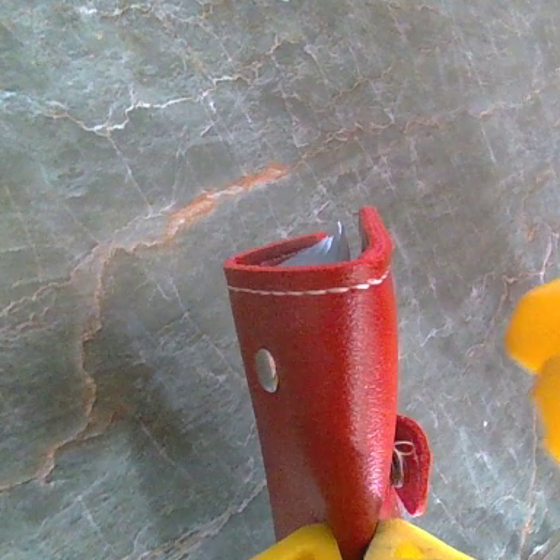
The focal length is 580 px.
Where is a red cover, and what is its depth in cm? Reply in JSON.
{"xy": [323, 320], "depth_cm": 7.6}
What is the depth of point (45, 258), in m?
0.136
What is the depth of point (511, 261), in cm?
31.4
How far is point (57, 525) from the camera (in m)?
0.131
